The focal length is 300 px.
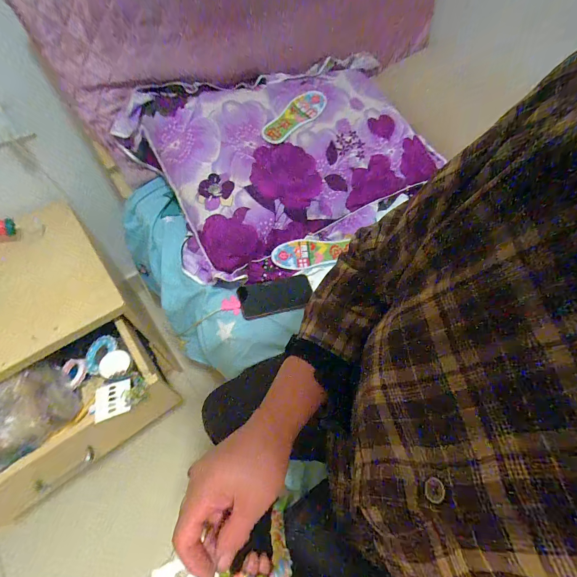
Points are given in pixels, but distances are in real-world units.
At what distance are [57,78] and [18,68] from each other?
0.059 m

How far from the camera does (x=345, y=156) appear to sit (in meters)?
0.741

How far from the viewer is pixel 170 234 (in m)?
0.673

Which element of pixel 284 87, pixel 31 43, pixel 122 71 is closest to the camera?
pixel 31 43

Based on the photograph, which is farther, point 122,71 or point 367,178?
point 367,178

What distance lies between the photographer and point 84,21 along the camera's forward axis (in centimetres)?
53.2

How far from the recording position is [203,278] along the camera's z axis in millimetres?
636

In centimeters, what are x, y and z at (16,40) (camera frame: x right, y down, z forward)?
(-46.1, -42.0, 51.0)

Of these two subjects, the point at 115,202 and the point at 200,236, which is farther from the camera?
the point at 115,202

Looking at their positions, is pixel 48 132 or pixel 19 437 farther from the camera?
pixel 48 132

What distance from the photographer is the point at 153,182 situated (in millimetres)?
741

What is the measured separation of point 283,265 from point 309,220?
127 mm

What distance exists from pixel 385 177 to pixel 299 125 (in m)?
0.253

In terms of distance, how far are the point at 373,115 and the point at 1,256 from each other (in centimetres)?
97.1

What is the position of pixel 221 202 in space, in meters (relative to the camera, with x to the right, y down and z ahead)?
(-0.138, -0.178, 0.625)

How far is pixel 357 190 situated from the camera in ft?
2.457

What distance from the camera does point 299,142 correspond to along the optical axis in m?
0.733

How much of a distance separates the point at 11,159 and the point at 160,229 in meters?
0.318

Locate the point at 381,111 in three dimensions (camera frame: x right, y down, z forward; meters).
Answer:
(0.252, -0.481, 0.814)

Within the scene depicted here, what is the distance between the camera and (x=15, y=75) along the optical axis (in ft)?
1.795

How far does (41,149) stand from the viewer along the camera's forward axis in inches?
25.19

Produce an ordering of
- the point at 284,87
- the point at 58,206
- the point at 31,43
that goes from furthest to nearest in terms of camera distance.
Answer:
1. the point at 284,87
2. the point at 58,206
3. the point at 31,43

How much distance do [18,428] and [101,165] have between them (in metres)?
0.566
